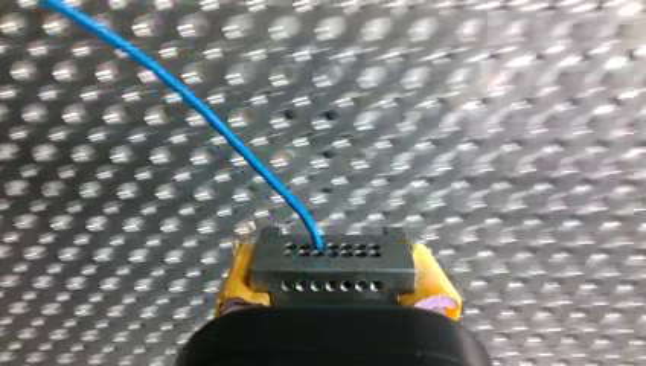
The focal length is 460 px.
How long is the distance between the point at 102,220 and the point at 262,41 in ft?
0.429

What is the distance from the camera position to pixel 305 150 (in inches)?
8.89

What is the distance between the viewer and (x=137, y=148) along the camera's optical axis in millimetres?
229

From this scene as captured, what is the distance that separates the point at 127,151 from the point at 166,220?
0.136 feet

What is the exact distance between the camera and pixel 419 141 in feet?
0.726

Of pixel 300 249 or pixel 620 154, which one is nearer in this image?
pixel 300 249

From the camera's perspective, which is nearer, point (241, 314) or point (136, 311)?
point (241, 314)

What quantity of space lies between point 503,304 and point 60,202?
25.0 centimetres

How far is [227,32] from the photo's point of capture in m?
0.202

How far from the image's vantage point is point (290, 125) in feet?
0.723

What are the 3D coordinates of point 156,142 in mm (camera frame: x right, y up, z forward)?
(-83, 26, 227)

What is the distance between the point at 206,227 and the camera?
24.8 cm

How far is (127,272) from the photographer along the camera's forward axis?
0.264m

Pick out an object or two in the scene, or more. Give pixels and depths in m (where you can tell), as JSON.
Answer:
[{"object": "grey connector", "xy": [332, 264], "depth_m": 0.123}, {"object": "blue cable", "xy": [206, 115]}]

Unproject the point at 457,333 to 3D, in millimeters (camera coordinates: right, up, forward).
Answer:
(28, -29, 96)

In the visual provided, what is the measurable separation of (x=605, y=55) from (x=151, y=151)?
21.4 cm

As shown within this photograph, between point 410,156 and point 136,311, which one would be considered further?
point 136,311

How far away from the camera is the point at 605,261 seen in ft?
0.815
